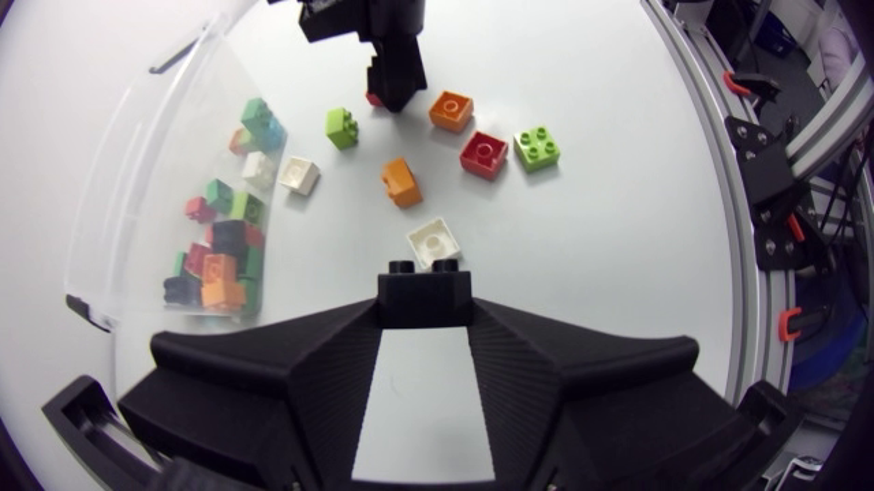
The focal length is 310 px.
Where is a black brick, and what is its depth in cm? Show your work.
Pixel: (426, 284)
Opposite edges: (377, 296), (470, 292)
Size in pixels = √((470 − 377)² + (296 − 292)²) = 93 px
True size ≈ 3.2 cm
Distance = focal length × true size ÷ size in pixels = 310 × 3.2 ÷ 93 = 10.7 cm
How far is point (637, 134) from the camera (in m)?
0.25
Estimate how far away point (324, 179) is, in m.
0.31
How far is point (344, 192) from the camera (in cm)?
29.6
